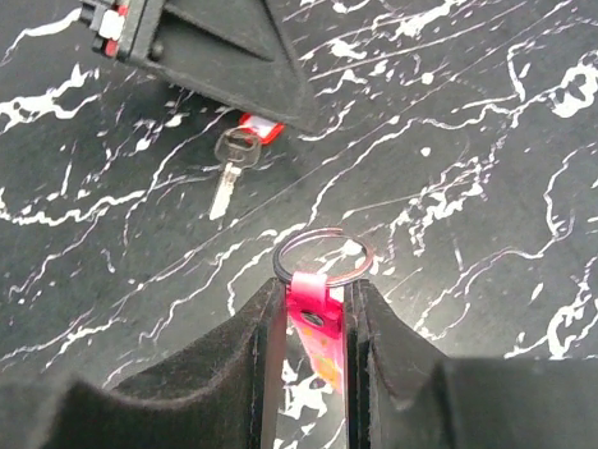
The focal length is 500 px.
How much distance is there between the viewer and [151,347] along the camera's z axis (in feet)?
0.866

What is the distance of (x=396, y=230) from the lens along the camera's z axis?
281 millimetres

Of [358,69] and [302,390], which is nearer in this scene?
[302,390]

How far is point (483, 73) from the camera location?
0.307 metres

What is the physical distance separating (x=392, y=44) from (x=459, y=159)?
85 millimetres

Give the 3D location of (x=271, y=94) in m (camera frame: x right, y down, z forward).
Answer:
(-0.011, -0.055, 0.214)

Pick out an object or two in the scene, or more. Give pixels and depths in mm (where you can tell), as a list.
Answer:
- pink tag [318, 326]: 148 mm
- keyring [323, 259]
- plain metal key [230, 169]: 287 mm
- red-headed key [262, 128]

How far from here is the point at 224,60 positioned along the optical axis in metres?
0.205

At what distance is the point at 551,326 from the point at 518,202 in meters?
0.073

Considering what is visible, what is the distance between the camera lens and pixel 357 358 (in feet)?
0.362

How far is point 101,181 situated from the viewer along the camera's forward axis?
0.286 metres

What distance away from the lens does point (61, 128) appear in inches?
11.54

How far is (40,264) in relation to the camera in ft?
0.898

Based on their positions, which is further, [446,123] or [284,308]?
[446,123]

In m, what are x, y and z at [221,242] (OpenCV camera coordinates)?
(-0.041, 0.010, 0.278)

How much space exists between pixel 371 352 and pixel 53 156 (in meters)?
0.256

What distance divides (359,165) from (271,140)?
2.08 inches

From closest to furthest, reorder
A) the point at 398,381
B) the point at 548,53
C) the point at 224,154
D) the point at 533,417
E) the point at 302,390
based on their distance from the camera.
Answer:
the point at 533,417, the point at 398,381, the point at 302,390, the point at 224,154, the point at 548,53
